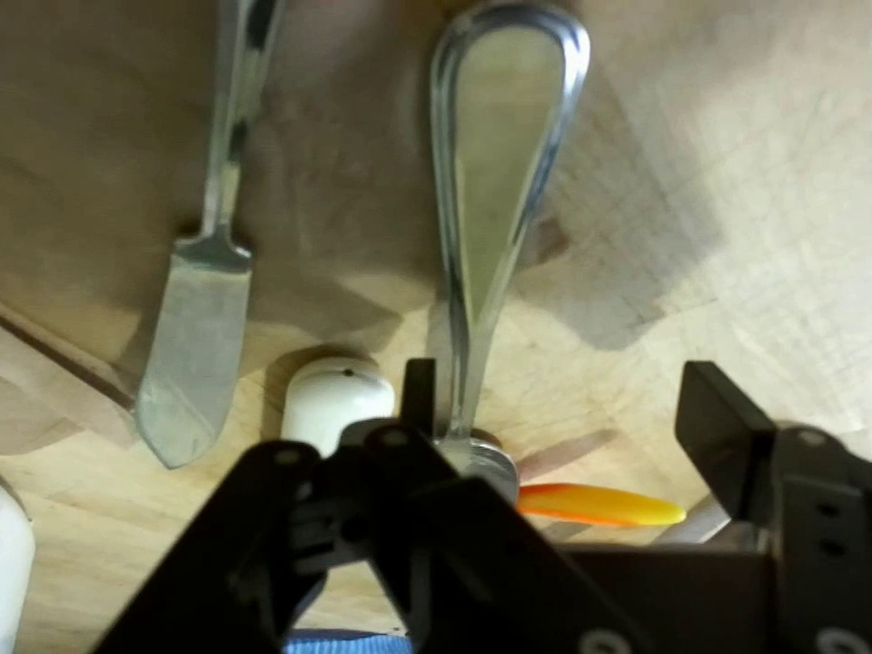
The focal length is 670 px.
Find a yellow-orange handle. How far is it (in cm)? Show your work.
Position in the image: (579, 502)
Edges: (519, 495), (684, 516)
Size in the image = sqrt((684 - 519)^2 + (516 - 495)^2) = 166 px
Real size ≈ 5.9 cm
Depth = focal length * real size / size in the image = 670 * 5.9 / 166 = 23.8 cm
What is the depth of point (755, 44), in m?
0.109
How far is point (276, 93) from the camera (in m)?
0.113
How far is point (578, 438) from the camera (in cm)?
23.0
